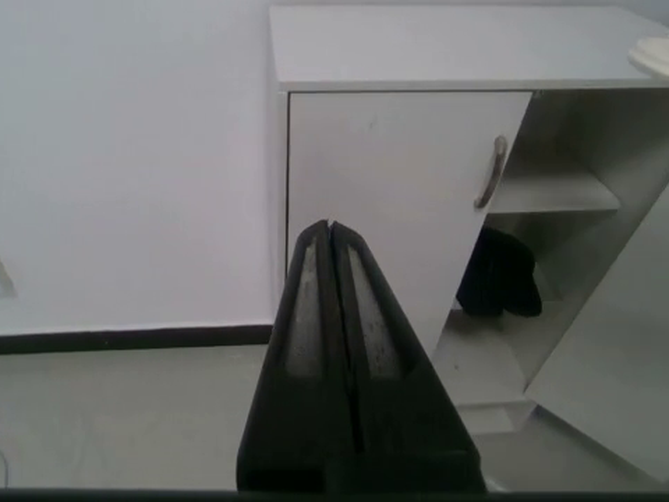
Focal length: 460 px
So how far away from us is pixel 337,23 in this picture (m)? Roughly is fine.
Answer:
0.57 m
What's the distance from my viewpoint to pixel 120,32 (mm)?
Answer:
649 mm
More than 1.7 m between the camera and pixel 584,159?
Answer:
no
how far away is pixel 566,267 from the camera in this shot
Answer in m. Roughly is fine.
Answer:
0.87 m
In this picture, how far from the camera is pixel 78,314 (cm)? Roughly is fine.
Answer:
102 cm
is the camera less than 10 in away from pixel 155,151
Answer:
no
